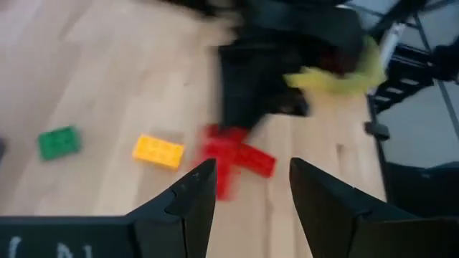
**Counting the small green block located at column 59, row 142 and the red block located at column 254, row 160, how many lie further left in the image than the red block located at column 254, row 160: none or one?**
One.

**If you nudge a selection box from the yellow block located at column 155, row 150 to the red block located at column 254, row 160 on this image using arrow keys, do you press right or left?**
Right.

**To stop the yellow block located at column 155, row 150 from being pushed sideways into the small green block located at column 59, row 142, which side of the yellow block located at column 155, row 150 should a stopper go on, right or left, as the camera sees it?**
Left.

